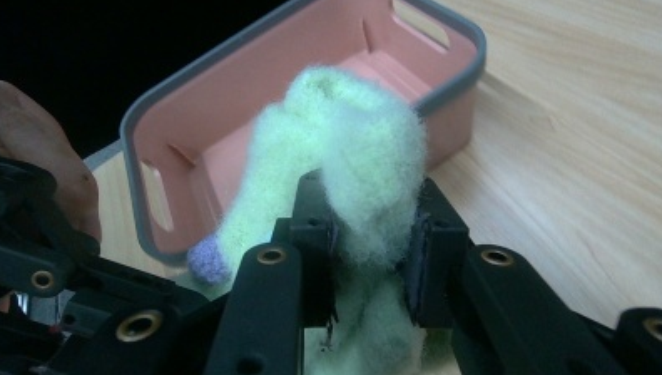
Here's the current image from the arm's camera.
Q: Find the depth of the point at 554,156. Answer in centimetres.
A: ~27.2 cm
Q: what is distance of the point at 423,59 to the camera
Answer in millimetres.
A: ~323 mm
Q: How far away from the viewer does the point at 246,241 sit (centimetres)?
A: ~9.8 cm
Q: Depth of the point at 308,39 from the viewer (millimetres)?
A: ~365 mm
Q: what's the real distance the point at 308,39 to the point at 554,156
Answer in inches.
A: ~9.7 in
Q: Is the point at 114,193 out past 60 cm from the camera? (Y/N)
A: N
